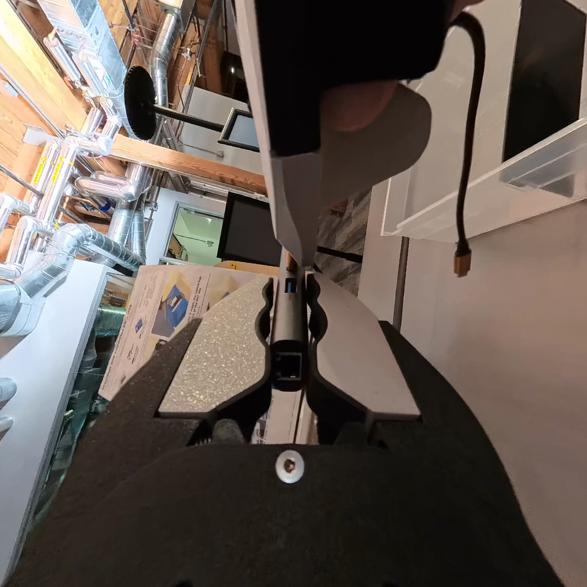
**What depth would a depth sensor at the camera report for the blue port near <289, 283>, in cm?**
approximately 11.1 cm

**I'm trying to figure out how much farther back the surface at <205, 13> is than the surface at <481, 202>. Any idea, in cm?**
approximately 470.6 cm

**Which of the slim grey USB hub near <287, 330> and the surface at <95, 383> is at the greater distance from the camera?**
the surface at <95, 383>

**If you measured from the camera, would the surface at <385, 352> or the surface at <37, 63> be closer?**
the surface at <385, 352>

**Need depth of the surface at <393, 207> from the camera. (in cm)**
approximately 33.2 cm

